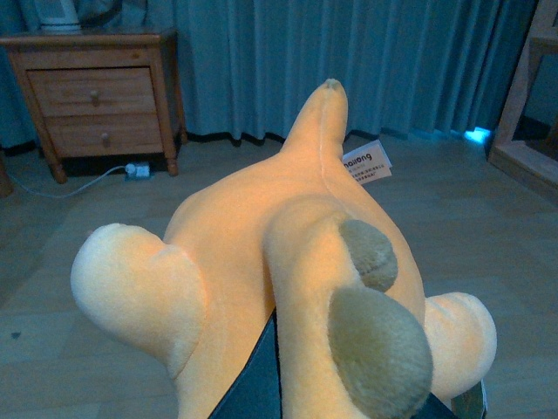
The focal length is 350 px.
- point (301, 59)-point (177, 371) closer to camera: Point (177, 371)
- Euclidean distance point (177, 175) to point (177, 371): 4.2 ft
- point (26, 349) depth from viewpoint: 2.4 ft
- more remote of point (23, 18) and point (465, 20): Point (465, 20)
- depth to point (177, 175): 4.4 ft
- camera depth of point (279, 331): 0.2 ft
